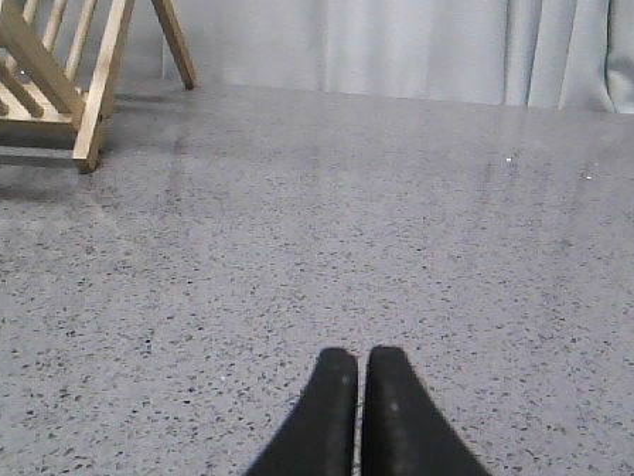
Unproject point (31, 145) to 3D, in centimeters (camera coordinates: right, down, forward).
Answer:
(-21.5, -7.1, 54.5)

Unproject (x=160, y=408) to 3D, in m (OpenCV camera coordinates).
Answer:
(-0.057, 0.062, 0.266)

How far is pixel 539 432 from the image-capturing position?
0.838 ft

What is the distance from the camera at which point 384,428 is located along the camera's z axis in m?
0.089

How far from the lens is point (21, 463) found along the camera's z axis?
240mm

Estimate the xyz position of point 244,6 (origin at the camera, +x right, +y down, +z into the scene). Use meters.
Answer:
(-0.077, -0.245, 0.733)

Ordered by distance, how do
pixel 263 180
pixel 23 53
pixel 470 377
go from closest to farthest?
pixel 470 377, pixel 23 53, pixel 263 180

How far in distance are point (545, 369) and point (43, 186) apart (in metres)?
0.338

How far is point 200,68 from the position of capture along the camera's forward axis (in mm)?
766

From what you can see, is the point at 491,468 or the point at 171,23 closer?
the point at 491,468

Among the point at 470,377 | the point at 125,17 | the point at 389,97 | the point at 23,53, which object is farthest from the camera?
the point at 389,97

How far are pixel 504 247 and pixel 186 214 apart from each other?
19.2 centimetres

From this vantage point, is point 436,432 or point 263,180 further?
point 263,180

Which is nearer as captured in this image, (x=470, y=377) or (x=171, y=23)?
(x=470, y=377)

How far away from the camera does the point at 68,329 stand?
12.31 inches

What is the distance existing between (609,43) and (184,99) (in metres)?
0.443

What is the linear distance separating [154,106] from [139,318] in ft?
1.258

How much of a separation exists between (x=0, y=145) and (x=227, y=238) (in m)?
0.244

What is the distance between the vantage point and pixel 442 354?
0.984 ft

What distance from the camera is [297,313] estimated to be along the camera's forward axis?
328 millimetres

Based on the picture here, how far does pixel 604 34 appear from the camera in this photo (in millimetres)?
699

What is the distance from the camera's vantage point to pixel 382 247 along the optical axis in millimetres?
398

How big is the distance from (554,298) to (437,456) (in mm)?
287
